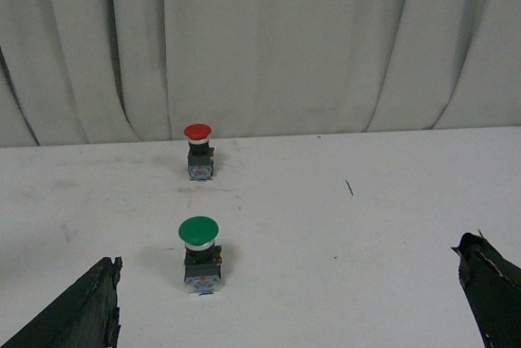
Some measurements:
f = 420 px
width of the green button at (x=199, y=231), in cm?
3.5 cm
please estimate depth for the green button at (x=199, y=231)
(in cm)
39.5 cm
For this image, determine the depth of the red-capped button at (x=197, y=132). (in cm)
57.6 cm
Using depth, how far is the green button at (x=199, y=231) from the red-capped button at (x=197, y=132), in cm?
21.0 cm
